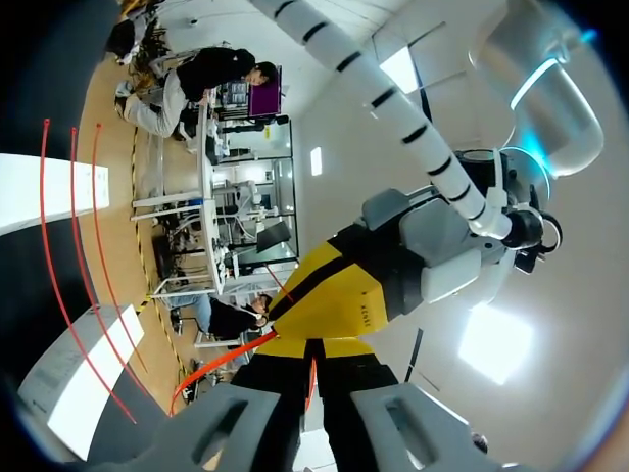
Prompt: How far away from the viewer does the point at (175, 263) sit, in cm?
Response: Depth: 225.4 cm.

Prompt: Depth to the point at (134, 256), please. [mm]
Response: It's roughly 1349 mm from the lens.

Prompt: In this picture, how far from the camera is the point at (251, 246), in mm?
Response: I'd say 2181 mm.

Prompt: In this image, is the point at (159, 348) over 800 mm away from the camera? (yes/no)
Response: Yes.

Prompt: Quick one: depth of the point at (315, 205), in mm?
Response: The point at (315, 205) sits about 4988 mm away.

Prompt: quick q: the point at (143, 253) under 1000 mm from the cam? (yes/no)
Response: No.

